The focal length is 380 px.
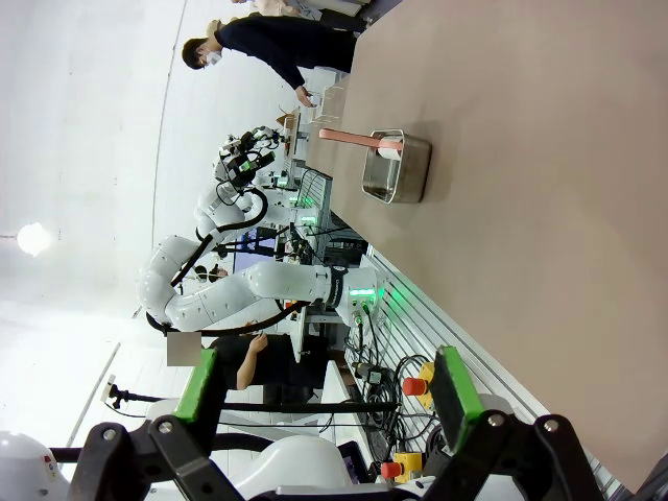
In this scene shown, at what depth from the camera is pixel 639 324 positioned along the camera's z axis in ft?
0.75

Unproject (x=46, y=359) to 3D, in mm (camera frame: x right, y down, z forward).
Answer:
(-3119, 1102, 3129)

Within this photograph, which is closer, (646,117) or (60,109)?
(646,117)

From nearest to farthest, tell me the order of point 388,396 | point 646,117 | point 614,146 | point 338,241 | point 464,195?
point 646,117 < point 614,146 < point 464,195 < point 388,396 < point 338,241

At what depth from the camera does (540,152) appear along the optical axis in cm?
35.9

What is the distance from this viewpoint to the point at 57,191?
12.158 feet

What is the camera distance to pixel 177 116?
3.83 m

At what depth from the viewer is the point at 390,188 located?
74.4 cm

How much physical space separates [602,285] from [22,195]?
17.837 ft

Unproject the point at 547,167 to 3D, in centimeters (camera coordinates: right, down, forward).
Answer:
(22.3, -9.5, 34.7)

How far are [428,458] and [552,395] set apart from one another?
46.9 centimetres

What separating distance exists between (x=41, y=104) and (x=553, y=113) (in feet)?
17.02

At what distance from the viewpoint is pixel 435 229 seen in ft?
1.88

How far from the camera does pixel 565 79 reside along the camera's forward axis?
1.031ft

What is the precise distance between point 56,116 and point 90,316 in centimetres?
255.0

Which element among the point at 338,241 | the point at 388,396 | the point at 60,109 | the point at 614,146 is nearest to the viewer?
the point at 614,146

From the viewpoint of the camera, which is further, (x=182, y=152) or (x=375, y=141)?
(x=182, y=152)

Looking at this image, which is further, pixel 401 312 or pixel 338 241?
pixel 338 241

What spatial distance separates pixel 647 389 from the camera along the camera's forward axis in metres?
0.21

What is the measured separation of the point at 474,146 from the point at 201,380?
0.48 metres

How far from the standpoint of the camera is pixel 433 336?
2.687ft

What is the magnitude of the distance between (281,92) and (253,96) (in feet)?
1.08

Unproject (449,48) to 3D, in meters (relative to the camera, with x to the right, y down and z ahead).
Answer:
(0.192, -0.351, 0.549)
